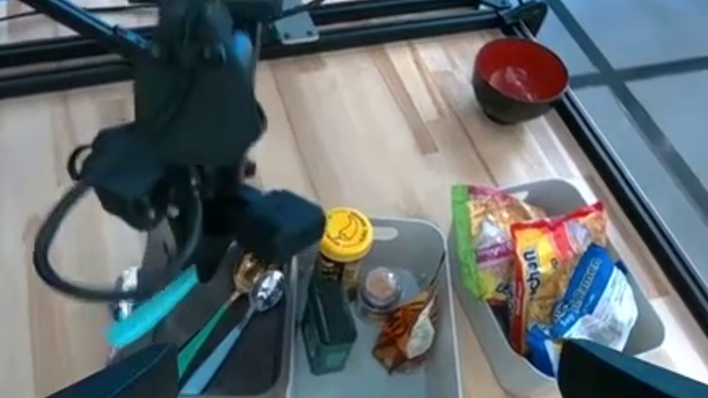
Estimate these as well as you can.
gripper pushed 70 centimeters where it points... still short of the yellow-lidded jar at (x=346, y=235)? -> no
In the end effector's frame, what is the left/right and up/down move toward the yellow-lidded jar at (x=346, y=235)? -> 0.2 centimeters to the right / 6.8 centimeters down
